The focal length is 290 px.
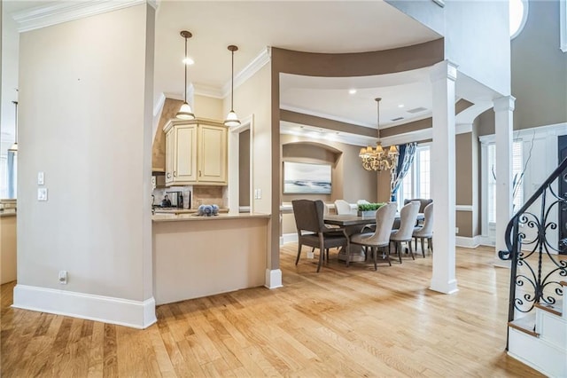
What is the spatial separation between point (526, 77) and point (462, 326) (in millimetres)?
5660

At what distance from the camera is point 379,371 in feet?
6.29

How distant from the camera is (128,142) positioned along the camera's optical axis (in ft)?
8.58

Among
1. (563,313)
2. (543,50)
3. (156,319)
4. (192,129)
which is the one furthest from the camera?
(543,50)

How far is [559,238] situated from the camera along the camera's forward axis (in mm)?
5262

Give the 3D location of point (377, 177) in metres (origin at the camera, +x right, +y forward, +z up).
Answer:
(2.79, 8.43, 0.35)

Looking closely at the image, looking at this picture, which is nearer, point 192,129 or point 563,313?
point 563,313

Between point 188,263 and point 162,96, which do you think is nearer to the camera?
point 188,263

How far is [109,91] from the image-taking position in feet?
8.77

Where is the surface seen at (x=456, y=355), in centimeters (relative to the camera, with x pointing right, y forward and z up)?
(127, 209, -122)

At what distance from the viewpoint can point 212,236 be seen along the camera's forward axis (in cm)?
328

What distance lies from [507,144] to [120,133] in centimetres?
552

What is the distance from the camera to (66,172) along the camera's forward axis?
2.75 m

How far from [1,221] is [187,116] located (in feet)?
9.25

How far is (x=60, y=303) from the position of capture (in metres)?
2.73

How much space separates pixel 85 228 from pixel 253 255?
1.80 metres

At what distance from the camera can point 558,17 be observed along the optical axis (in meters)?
5.35

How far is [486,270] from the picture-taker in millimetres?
4379

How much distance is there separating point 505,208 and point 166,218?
5.10 metres

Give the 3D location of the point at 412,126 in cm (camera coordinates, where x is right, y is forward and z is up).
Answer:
(324, 716, 157)

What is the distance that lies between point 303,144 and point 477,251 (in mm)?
4428

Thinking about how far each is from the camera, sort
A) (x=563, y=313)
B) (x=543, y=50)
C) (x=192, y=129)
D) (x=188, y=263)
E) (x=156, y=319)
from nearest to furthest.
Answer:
(x=563, y=313) → (x=156, y=319) → (x=188, y=263) → (x=192, y=129) → (x=543, y=50)
